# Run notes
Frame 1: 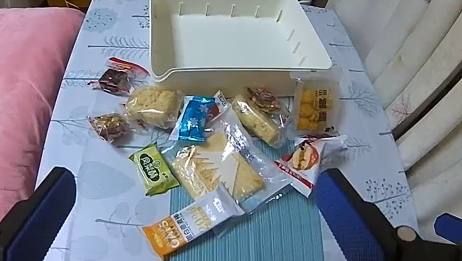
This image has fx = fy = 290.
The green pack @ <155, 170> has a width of 4 centimetres.
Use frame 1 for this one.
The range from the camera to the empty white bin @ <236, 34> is 62 centimetres.
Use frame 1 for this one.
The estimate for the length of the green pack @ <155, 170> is 7 centimetres.
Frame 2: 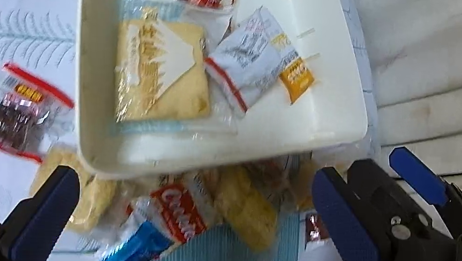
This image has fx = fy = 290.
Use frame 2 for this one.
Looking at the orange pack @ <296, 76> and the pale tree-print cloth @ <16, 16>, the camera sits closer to the pale tree-print cloth.
